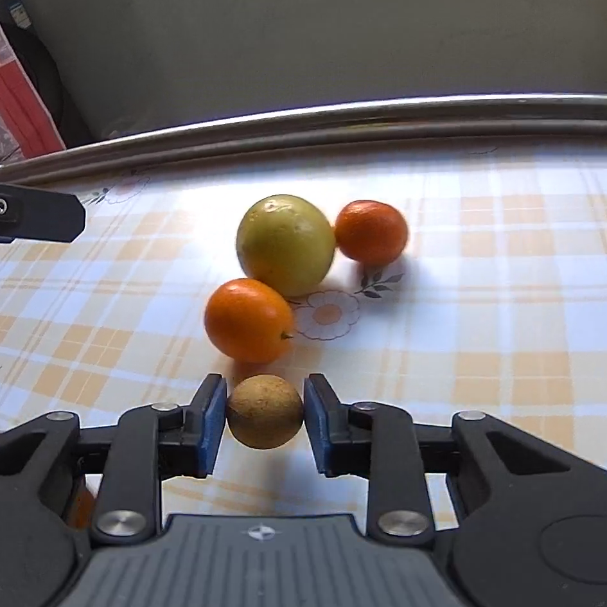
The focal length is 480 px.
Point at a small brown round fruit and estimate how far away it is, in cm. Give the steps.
Position in the image: (263, 410)
Opposite edges: (264, 374), (264, 449)
Apparent size = 449 − 374 = 75 px
Physical size ≈ 2.2 cm
Distance = focal length × physical size / apparent size = 480 × 2.2 / 75 = 14.1 cm
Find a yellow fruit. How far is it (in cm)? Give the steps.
Position in the image: (284, 239)
Opposite edges: (243, 219), (329, 267)
Apparent size = √((329 − 243)² + (267 − 219)²) = 98 px
Physical size ≈ 4.4 cm
Distance = focal length × physical size / apparent size = 480 × 4.4 / 98 = 21.6 cm
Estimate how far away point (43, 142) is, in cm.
93.6
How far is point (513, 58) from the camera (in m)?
1.06
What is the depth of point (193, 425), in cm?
10.3
